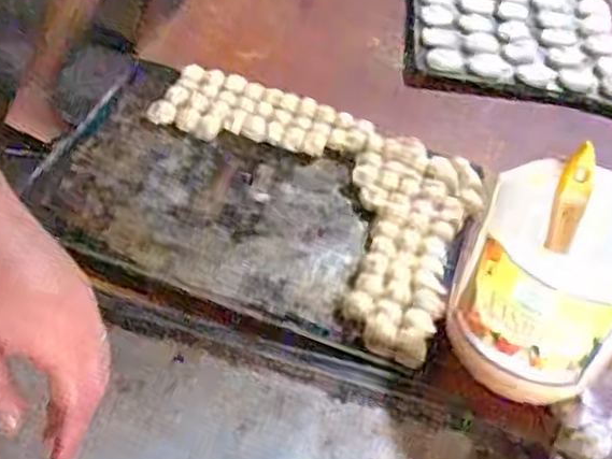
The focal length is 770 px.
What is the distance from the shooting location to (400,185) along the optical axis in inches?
34.12

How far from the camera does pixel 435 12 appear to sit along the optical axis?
1.158 meters

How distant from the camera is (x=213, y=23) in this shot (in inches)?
47.35

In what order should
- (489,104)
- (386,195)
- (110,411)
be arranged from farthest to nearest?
(489,104)
(386,195)
(110,411)

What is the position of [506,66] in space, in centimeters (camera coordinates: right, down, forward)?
(27.8, -22.7, 108.9)

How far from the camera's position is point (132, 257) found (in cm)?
77.2

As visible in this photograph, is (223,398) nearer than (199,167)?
Yes

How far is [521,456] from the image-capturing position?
0.586 m

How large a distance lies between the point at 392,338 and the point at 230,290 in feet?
0.549

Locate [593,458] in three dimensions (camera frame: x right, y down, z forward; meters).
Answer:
(0.244, 0.195, 0.660)

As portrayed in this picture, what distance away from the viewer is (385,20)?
110.5cm

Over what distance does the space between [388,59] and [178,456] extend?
0.736 metres

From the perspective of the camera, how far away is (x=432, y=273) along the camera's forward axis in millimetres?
770

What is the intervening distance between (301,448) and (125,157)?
0.415m

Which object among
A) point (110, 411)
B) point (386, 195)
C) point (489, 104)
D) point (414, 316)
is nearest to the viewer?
point (110, 411)

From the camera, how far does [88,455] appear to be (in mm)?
550

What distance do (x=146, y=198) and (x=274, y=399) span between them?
12.46 inches

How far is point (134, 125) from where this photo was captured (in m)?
0.882

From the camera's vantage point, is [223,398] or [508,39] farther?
[508,39]

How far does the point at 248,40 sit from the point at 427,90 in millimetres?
293

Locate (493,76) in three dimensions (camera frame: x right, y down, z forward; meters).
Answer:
(0.252, -0.206, 1.056)

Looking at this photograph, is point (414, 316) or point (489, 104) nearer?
point (414, 316)

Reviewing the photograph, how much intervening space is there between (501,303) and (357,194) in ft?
0.906
